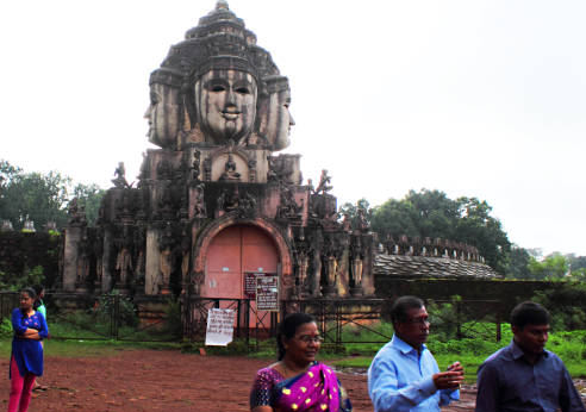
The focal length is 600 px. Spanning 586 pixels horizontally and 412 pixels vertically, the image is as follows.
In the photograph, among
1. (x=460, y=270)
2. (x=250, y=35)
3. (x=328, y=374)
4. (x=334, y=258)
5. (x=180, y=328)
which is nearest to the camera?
(x=328, y=374)

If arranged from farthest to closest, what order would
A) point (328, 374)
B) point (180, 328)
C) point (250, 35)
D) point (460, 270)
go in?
point (460, 270) > point (250, 35) > point (180, 328) > point (328, 374)

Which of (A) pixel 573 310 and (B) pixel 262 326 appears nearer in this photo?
(B) pixel 262 326

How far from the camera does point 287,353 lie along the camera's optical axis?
382 centimetres

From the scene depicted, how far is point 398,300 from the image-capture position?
4032 mm

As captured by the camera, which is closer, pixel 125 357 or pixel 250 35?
pixel 125 357

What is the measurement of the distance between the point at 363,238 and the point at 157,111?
9.23 metres

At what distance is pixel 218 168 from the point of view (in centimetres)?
2073

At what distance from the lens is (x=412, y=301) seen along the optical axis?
391cm

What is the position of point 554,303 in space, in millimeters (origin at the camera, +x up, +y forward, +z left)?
(-3771, 23105, -10163)

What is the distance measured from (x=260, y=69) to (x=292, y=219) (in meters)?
7.63

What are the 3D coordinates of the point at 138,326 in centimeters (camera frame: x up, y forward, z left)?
(-370, 1857, 473)

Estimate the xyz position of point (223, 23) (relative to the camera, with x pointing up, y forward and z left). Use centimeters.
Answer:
(740, 2402, 282)

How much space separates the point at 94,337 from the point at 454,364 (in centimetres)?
1531

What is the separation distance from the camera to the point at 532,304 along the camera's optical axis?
3.83 meters

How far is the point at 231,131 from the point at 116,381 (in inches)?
476

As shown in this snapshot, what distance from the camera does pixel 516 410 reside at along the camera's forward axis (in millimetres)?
3705

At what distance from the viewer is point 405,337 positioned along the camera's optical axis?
3904 millimetres

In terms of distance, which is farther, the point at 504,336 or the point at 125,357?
the point at 504,336

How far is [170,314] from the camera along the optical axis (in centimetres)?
1751

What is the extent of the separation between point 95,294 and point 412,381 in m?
18.3

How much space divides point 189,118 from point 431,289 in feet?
38.9

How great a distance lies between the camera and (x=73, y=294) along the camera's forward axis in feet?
67.2
